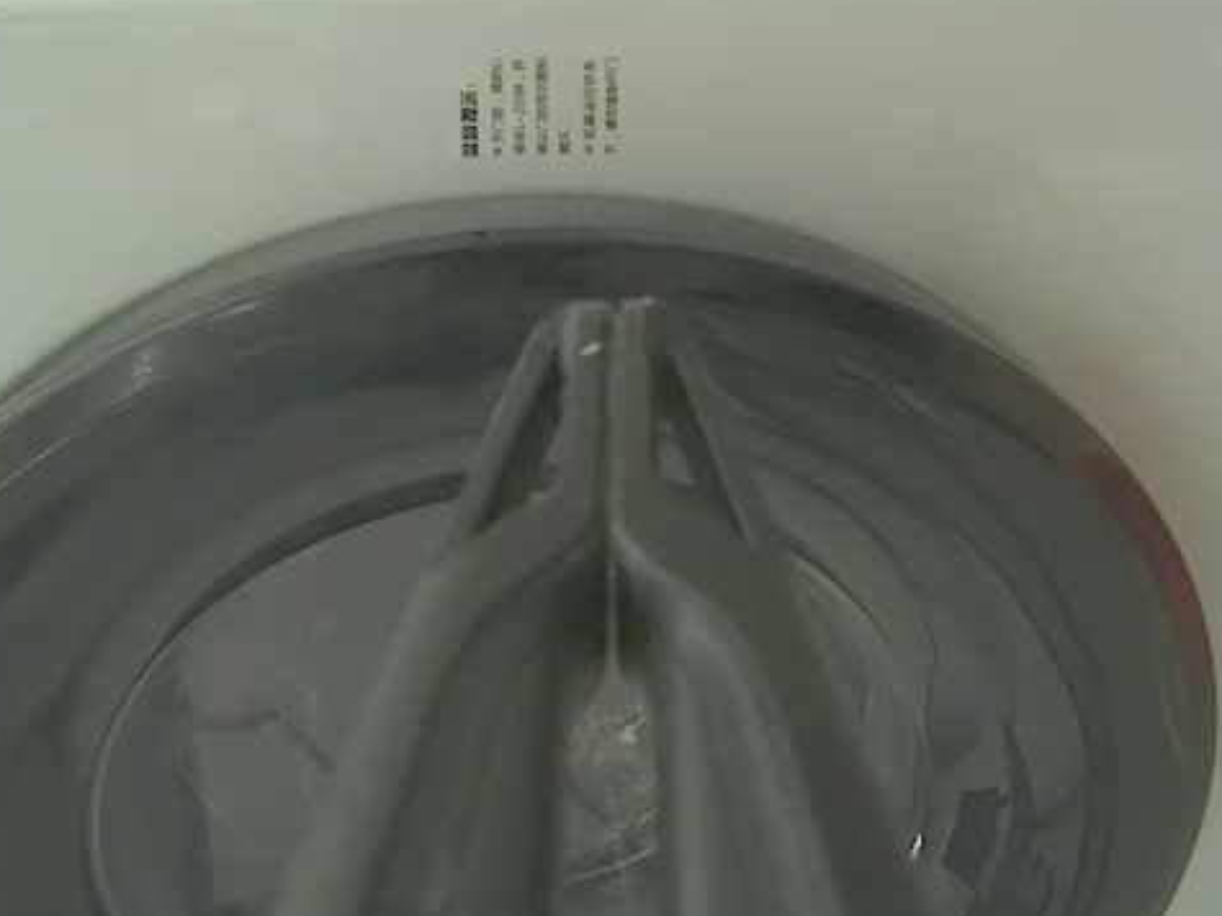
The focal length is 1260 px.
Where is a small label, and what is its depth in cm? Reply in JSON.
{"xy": [546, 99], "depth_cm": 38.0}
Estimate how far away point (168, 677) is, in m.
0.440
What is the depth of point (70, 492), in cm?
38.1
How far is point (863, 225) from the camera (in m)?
0.409
